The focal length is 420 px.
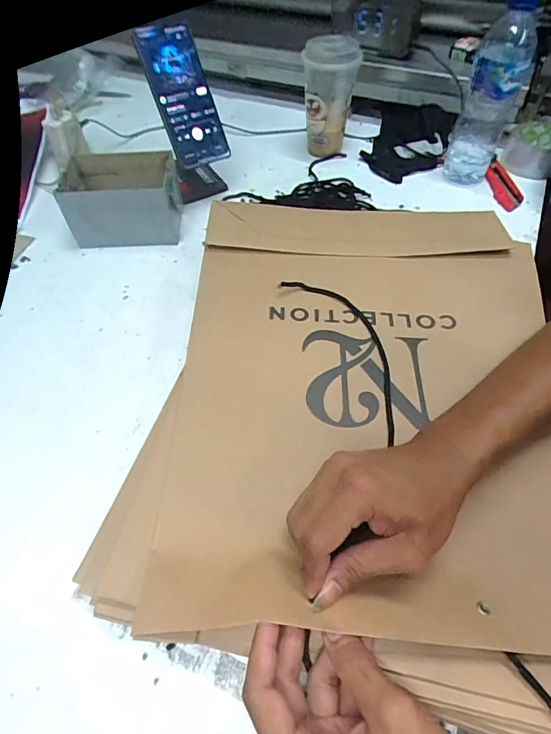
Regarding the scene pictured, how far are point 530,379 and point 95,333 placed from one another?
1.443 ft

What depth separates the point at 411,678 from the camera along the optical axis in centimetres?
25.8

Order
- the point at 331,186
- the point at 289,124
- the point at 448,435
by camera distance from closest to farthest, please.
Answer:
the point at 448,435
the point at 331,186
the point at 289,124

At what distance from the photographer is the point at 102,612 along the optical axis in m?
0.285

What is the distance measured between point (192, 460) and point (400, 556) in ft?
0.572

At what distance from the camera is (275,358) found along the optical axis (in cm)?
38.9

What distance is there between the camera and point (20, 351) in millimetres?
471

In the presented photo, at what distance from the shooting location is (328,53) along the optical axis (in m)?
0.634

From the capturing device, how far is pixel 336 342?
1.290ft

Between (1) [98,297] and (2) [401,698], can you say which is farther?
(1) [98,297]

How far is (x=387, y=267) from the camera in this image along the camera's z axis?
0.448 m

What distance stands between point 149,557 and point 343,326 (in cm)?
25.7

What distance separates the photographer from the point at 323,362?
0.382 m

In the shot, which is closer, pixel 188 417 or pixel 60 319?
pixel 188 417

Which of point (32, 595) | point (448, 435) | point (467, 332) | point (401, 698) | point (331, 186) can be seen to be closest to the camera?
point (401, 698)

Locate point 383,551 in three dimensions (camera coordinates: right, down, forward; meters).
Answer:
(0.066, 0.112, 0.254)

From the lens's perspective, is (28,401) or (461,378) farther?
(28,401)

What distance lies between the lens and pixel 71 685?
29.3 cm

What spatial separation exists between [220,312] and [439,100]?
588 mm

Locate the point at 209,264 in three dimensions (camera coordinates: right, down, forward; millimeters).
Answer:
(-70, -110, 447)

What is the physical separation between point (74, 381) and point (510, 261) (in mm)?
484

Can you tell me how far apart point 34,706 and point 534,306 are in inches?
20.79

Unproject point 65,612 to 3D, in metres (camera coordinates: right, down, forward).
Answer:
(-0.160, 0.187, 0.318)
